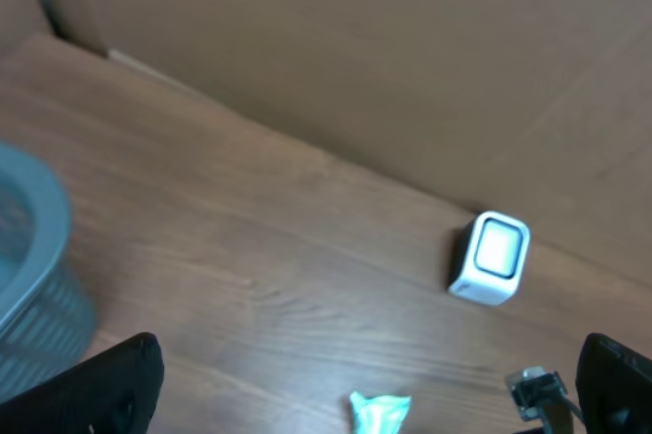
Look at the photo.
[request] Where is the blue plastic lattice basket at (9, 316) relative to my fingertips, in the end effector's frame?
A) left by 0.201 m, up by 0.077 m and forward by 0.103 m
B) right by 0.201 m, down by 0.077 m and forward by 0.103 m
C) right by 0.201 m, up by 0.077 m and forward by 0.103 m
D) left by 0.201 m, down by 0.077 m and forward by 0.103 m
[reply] D
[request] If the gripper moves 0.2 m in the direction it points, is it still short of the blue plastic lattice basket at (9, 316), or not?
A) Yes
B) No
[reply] B
